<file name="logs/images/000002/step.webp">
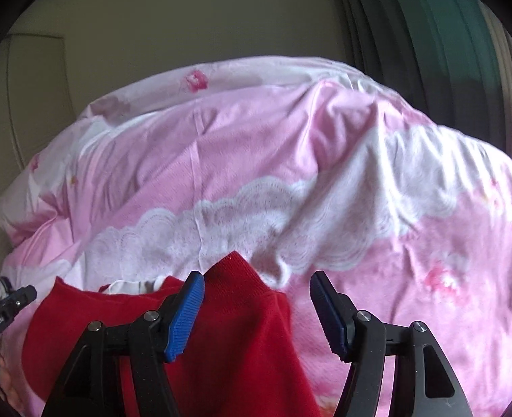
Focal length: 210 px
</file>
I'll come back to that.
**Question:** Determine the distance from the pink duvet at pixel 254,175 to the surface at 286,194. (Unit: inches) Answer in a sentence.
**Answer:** They're about 1.8 inches apart.

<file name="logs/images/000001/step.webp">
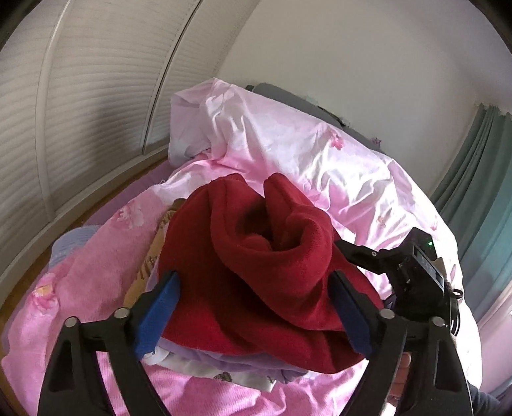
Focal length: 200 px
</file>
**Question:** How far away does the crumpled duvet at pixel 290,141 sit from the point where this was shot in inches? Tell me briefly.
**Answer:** Maybe 19.7 inches.

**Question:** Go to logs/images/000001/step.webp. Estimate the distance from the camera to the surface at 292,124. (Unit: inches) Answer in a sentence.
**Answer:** That's 20.0 inches.

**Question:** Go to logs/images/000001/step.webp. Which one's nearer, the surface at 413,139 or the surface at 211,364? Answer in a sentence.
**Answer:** Pretty sure it's the surface at 211,364.

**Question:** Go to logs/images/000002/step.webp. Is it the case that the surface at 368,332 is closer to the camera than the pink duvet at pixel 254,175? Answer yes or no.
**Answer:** yes

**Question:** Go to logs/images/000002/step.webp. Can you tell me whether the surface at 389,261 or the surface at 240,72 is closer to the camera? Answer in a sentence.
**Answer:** The surface at 389,261 is nearer the lens.

